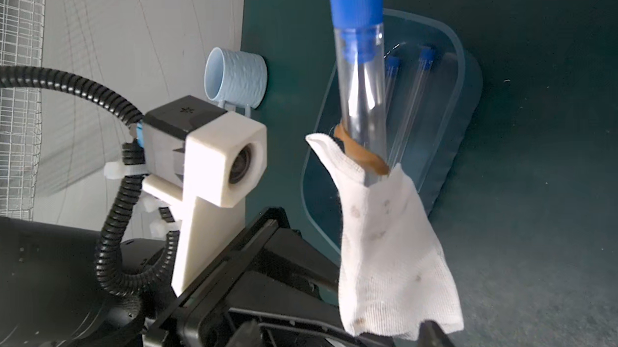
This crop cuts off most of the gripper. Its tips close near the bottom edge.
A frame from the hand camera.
[INFO] hand-cam up/down offset from the tool axis to the test tube at (356, 3): up 82 mm
[INFO] distance, fingertips to the white cloth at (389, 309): 34 mm
[INFO] the test tube at (356, 3) offset left or right of the fingertips: right 2 mm
[INFO] depth to the test tube at (356, 3): 97 mm
